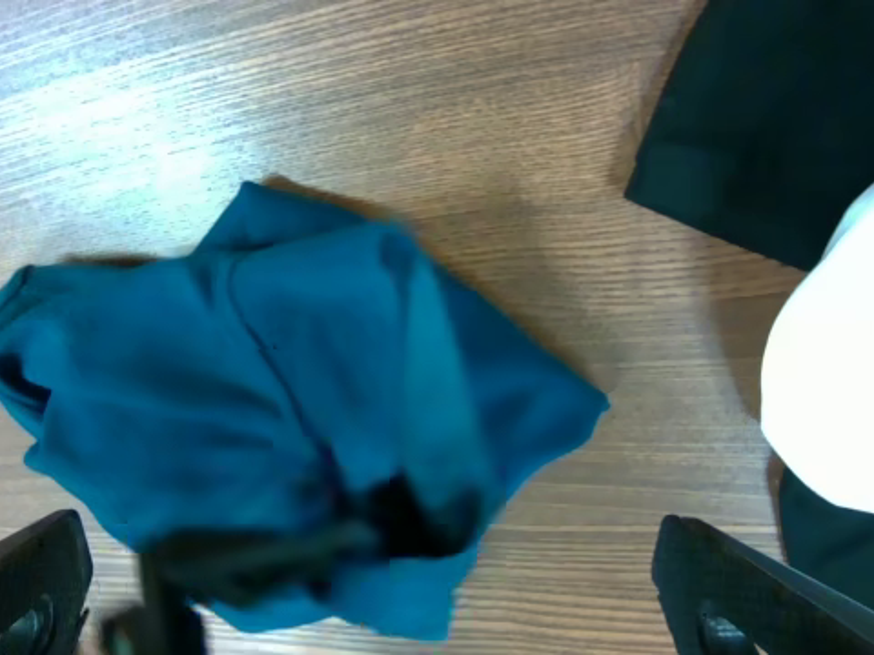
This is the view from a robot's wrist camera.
fingertip approach distance the black cloth located at (792,110) (cm) = 15.7
Vertical end effector aim correction toward the black cloth located at (792,110) (wrist cam) = up
the black cloth located at (792,110) sideways distance from gripper (cm; count right as positive) = +14.9
